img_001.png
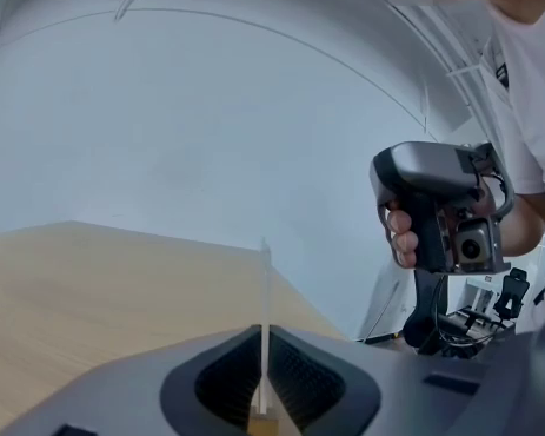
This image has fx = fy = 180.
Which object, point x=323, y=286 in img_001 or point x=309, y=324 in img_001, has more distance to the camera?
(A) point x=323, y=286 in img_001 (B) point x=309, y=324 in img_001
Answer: A
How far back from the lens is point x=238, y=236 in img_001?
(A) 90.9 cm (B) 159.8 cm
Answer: A
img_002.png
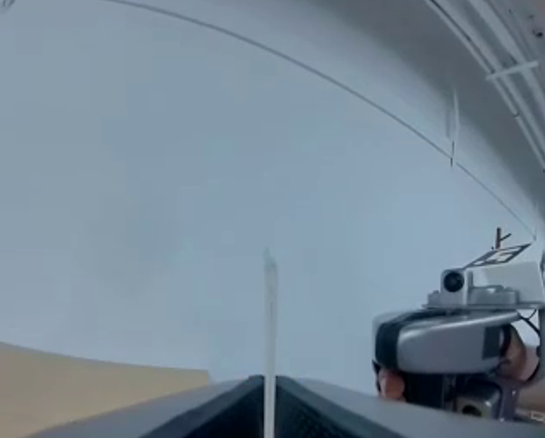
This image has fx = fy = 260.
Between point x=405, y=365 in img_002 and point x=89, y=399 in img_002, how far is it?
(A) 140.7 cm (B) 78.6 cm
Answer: B
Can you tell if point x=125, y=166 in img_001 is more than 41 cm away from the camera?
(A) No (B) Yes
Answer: B
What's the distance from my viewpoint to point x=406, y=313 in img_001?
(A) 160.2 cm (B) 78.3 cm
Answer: A
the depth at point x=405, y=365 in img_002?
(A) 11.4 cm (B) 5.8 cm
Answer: A
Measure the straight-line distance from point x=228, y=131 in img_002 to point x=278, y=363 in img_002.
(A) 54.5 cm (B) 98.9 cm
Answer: B
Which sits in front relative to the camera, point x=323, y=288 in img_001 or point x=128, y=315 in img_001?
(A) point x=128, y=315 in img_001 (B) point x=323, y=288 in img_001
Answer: A
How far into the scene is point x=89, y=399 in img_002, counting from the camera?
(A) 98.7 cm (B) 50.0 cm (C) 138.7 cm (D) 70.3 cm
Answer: B
